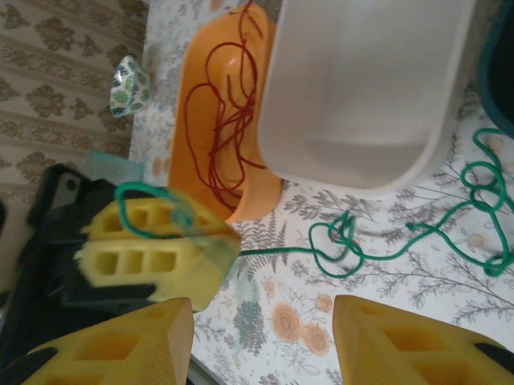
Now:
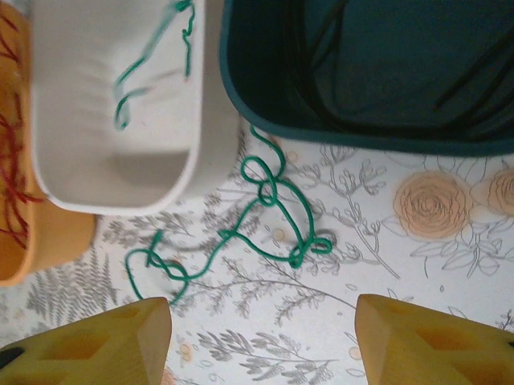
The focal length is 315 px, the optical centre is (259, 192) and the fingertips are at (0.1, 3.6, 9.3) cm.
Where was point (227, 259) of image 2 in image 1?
[410, 251]
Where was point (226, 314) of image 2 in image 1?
[397, 300]
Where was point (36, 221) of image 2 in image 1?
[250, 181]
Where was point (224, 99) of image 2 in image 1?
[457, 97]
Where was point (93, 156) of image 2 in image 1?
[299, 137]
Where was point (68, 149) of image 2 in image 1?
[281, 127]
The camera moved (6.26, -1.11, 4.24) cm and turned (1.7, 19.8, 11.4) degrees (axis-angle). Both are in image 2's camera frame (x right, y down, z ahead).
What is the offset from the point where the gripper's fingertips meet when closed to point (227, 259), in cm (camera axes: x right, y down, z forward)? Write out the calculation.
In image 1: (410, 251)
Lens distortion: small
Corrected for the turn = (410, 251) rotated by (-1.7, -19.8, -11.4) degrees = (300, 236)
Disparity in x = 300 - 227 = 73 px
Pixels from centre = 300 - 259 = 41 px
Depth = (focal length * move right - pixels from centre * move ahead) / disparity = (315 * 6.26 - 41 * 4.24) / 73 = (1971.9 - 173.84) / 73 = 1798.06 / 73 = 24.6 cm
Right of the camera = (x - centre x) * depth / focal length = (227 - 259) * 24.6 / 315 = -2.5 cm
Down from the camera = (y - centre y) * depth / focal length = (259 - 192) * 24.6 / 315 = 5.2 cm
Offset = (right, down, depth) - fingertips = (-2.5, 5.2, 24.6) - (0.1, 3.6, 9.3) = (-2.6, 1.6, 15.3) cm
Between the fingers? no
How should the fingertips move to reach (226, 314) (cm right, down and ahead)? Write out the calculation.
In image 1: (397, 300)
Lens distortion: small
Corrected for the turn = (397, 300) rotated by (-1.7, -19.8, -11.4) degrees = (299, 283)
Disparity in x = 299 - 226 = 73 px
Pixels from centre = 299 - 259 = 40 px
Depth = (focal length * move right - pixels from centre * move ahead) / disparity = (315 * 6.26 - 40 * 4.24) / 73 = (1971.9 - 169.6) / 73 = 1802.3 / 73 = 24.7 cm
Right of the camera = (x - centre x) * depth / focal length = (226 - 259) * 24.7 / 315 = -2.6 cm
Down from the camera = (y - centre y) * depth / focal length = (314 - 192) * 24.7 / 315 = 9.6 cm
Offset = (right, down, depth) - fingertips = (-2.6, 9.6, 24.7) - (0.1, 3.6, 9.3) = (-2.7, 6.0, 15.4) cm
Between the fingers? no
